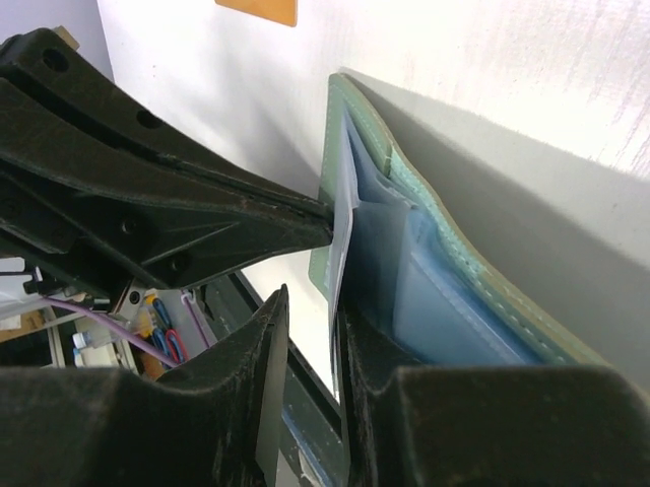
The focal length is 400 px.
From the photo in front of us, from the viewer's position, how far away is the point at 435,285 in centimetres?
10.9

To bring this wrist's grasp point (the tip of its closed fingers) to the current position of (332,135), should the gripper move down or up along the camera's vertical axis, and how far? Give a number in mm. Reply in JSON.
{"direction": "up", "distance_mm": 62}

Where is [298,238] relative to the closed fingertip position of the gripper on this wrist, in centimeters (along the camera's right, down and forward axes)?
(-0.6, -2.2, 1.4)

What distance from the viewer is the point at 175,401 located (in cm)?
4.3

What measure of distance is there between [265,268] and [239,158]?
7.3 cm

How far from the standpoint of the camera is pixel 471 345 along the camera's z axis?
0.336ft

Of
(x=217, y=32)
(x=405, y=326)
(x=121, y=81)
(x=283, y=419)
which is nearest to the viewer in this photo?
(x=405, y=326)

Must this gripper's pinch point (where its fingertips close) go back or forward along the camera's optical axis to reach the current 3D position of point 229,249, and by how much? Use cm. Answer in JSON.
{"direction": "forward", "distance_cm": 2.6}

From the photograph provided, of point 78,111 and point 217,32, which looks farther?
point 217,32

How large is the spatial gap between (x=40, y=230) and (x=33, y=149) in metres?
0.030

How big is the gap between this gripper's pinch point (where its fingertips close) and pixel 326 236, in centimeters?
2.8

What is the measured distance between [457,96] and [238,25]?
5.57 inches

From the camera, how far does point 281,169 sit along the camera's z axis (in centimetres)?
20.3

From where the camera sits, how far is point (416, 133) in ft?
0.397

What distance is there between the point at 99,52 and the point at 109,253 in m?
0.562

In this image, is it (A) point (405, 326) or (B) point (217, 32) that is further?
(B) point (217, 32)

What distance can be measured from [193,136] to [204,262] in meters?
0.169

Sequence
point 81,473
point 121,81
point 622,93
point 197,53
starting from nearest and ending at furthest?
point 81,473, point 622,93, point 197,53, point 121,81

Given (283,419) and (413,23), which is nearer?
(413,23)

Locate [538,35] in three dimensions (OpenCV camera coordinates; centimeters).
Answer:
(4.5, -4.5, 8.5)

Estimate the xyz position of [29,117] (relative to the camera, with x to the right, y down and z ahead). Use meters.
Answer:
(-0.092, -0.040, 0.121)

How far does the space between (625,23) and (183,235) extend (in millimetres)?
151

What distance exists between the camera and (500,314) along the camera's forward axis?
0.096 meters

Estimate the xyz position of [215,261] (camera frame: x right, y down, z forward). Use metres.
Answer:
(-0.051, 0.007, 0.181)

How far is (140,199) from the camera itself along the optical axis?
136mm

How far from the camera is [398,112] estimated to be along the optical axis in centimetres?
12.5

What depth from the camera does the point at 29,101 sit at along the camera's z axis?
122mm
